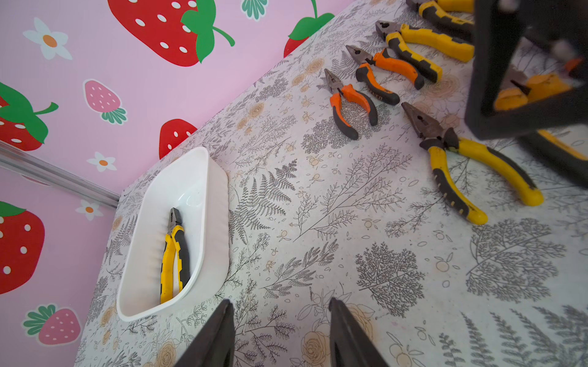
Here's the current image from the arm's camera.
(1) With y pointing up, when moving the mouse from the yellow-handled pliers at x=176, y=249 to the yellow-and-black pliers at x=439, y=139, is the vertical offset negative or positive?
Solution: positive
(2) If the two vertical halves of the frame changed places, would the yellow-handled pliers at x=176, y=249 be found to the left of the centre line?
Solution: no
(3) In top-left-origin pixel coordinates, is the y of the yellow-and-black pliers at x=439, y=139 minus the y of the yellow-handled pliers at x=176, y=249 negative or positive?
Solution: negative
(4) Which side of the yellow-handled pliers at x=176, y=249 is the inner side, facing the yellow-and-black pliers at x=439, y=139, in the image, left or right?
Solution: right
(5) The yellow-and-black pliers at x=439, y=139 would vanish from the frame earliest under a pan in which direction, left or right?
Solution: left
